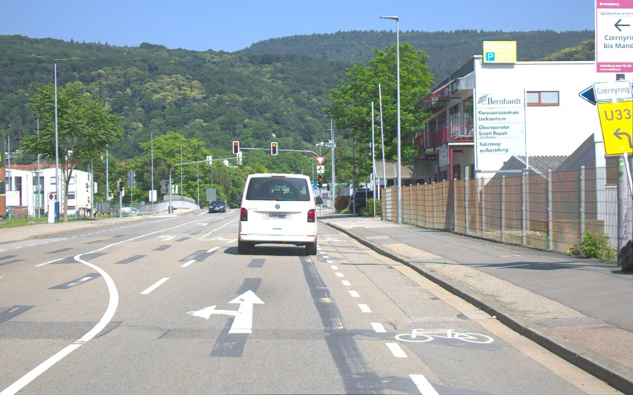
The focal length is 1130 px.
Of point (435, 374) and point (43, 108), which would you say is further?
point (43, 108)

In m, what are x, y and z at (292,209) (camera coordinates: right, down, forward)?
(-0.51, 0.38, 26.20)

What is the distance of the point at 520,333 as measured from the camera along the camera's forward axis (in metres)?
12.6

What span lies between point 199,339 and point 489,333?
3.37 m

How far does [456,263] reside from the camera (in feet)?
78.5

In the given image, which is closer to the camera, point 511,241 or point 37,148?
point 511,241

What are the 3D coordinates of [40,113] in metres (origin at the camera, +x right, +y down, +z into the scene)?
(-17.18, -5.02, 70.85)

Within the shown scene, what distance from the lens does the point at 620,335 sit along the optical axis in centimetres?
1182

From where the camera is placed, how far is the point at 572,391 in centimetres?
923

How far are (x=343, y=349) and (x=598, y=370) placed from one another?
9.43 feet

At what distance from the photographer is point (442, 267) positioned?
898 inches

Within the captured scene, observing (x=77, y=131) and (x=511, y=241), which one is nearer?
(x=511, y=241)

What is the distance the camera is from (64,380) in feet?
30.7

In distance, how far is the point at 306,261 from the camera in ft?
90.0

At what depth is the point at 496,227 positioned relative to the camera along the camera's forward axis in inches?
1202

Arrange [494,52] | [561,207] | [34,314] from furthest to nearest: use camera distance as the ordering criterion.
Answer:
[494,52] > [561,207] > [34,314]

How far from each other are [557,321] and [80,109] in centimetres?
5985

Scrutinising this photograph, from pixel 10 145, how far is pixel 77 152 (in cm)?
1009

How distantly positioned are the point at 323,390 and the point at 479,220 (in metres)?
24.5

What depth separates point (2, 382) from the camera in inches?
368

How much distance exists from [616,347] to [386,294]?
7.60 meters

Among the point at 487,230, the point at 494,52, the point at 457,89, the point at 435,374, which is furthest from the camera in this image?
the point at 457,89

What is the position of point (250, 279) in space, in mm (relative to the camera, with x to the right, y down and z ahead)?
(-1167, 1567, 20629)
